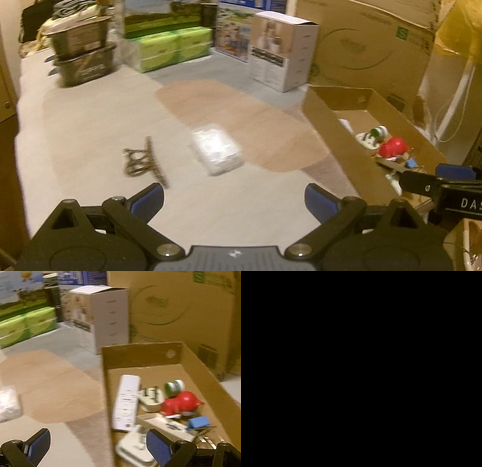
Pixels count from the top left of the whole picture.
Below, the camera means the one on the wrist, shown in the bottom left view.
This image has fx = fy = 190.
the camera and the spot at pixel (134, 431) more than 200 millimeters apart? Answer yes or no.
Yes
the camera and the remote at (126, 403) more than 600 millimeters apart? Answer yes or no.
No
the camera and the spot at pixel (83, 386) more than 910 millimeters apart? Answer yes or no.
No
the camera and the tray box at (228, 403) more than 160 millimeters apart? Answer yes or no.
Yes
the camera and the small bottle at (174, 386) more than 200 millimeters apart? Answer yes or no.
Yes
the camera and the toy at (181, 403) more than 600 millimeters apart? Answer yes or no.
No
